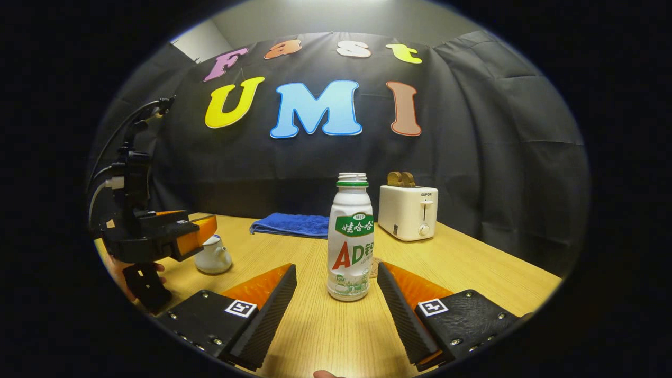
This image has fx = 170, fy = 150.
Hey, which is nearer the camera, the spot at pixel 469,238 or the spot at pixel 420,128?
The spot at pixel 469,238

Please report the distance between the lens and the spot at pixel 475,153. Measure in centimetres.
57.0 cm

At what distance from the camera does the spot at pixel 284,109 appear (centimetres)?
59.6 cm

Estimate the camera's range to the spot at pixel 348,152. Measure in centimetres.
62.1 cm

i need the depth for the spot at pixel 451,198
Measure in centimetres.
60.9 cm

For this image, is the spot at pixel 419,213 less than 60 cm away from the camera? (Y/N)
Y

